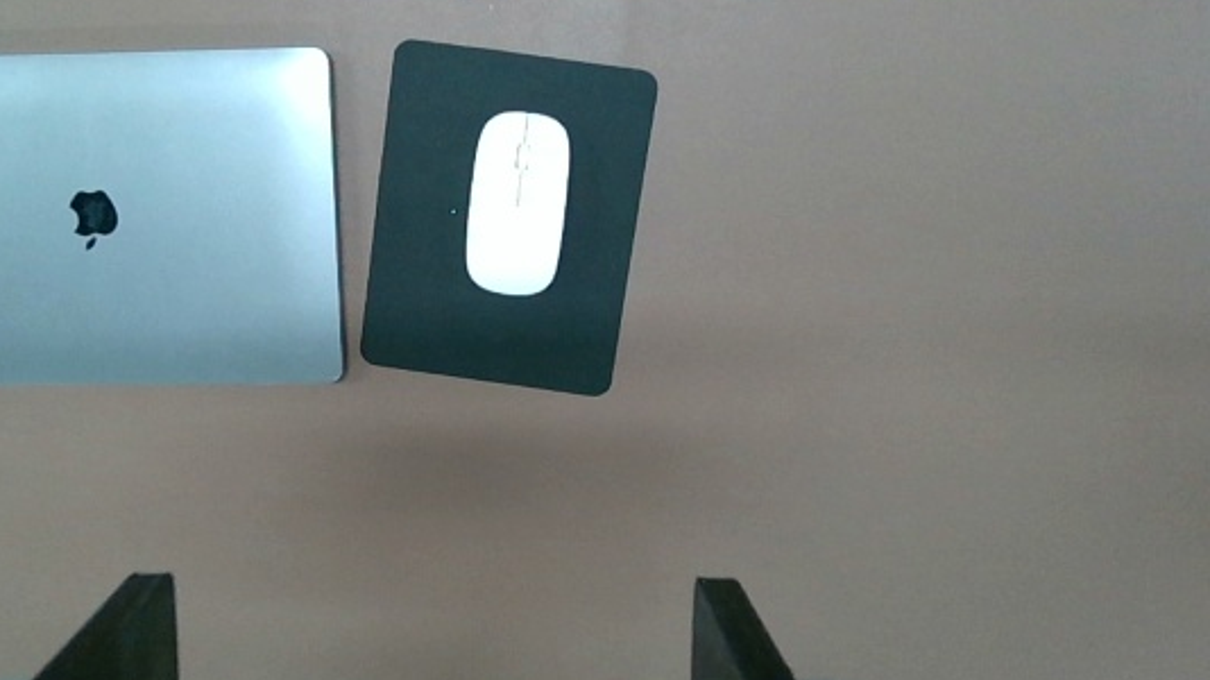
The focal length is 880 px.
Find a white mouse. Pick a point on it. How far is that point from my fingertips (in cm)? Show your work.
Where the fingertips would meet: pixel (436, 598), depth: about 16.4 cm
White mouse: pixel (522, 153), depth: about 54.2 cm
Forward = object depth - fingertip depth = 54.2 - 16.4 = 37.8 cm
Right of the fingertips: about 2.9 cm
Down from the fingertips: about -13.2 cm
Straight-line distance = sqrt(forward^2 + right^2 + down^2) = sqrt(37.8^2 + 2.9^2 + (-13.2)^2) = 40.1 cm
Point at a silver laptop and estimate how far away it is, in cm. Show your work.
Location: (109, 216)
Opposite edges: (94, 55), (102, 382)
Apparent span = sqrt((102 - 94)^2 + (382 - 55)^2) = 327 px
True span: about 20.7 cm
Depth = focal length * true span / apparent span = 880 * 20.7 / 327 = 55.7 cm
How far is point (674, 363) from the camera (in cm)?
55.9
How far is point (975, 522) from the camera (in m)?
0.566
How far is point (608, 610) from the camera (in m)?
0.586
